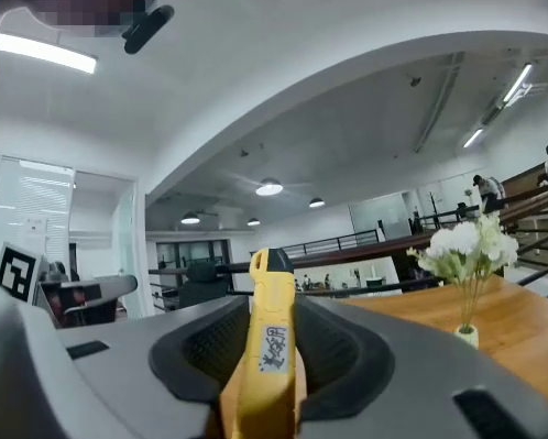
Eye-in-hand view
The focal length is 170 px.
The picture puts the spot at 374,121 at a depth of 3.4 m.
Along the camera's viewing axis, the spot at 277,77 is 1.1 m out.
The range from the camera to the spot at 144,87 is 1.7 m.
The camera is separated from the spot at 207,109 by 1.5 m.
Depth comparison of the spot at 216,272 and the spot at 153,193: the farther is the spot at 153,193.
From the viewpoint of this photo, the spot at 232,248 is 7.4 m away.
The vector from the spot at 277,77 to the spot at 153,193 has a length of 2.2 m.
